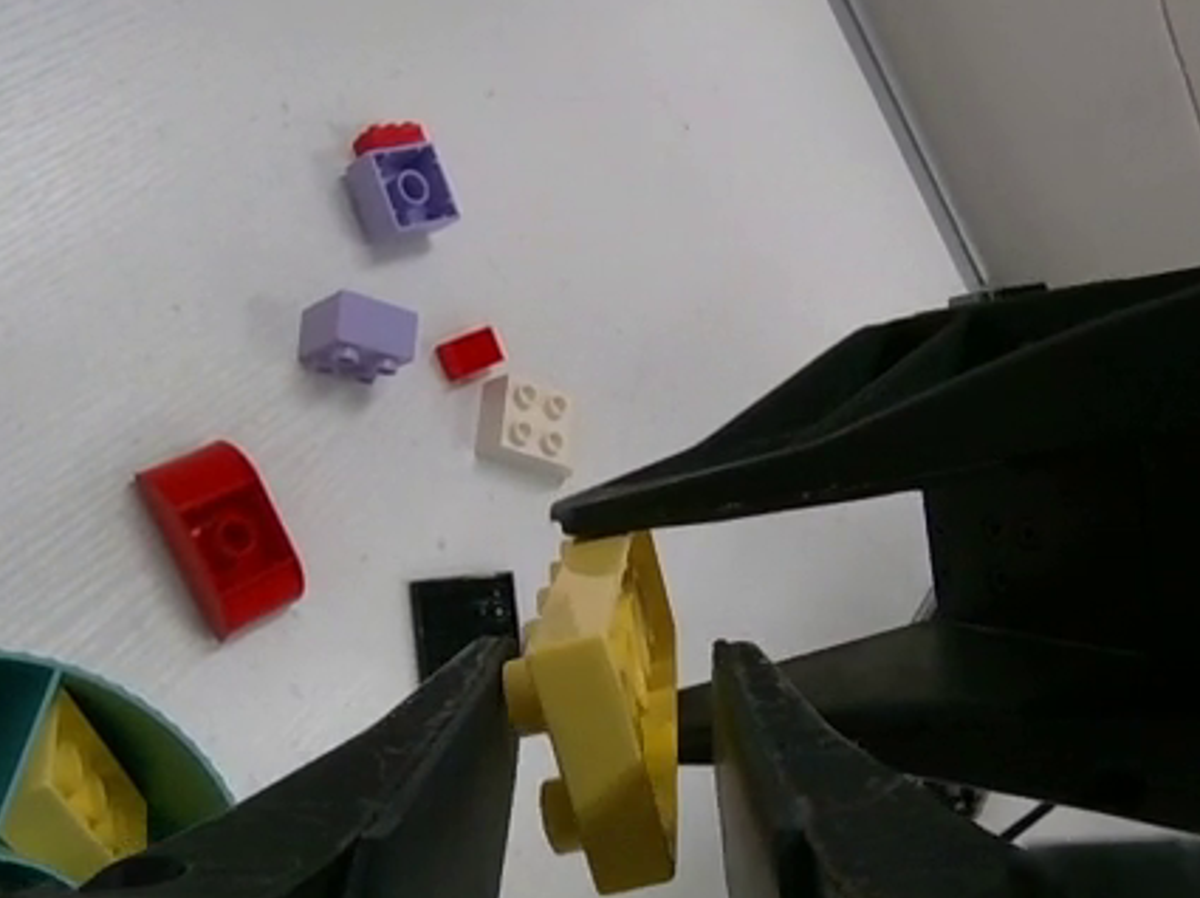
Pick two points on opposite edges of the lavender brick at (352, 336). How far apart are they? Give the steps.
Physical size ≈ 4.4 cm
Edge pixels: (300, 323), (415, 352)
Size in the image = √((415 - 300)² + (352 - 323)²) = 119 px
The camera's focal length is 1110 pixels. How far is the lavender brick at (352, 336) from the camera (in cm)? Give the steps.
Depth = focal length × physical size / size in the image = 1110 × 4.4 / 119 = 41.0 cm
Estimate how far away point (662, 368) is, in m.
0.543
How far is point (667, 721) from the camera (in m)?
0.157
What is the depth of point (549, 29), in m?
0.514
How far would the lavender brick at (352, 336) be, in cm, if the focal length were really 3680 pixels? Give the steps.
Depth = focal length × physical size / size in the image = 3680 × 4.4 / 119 = 136.1 cm
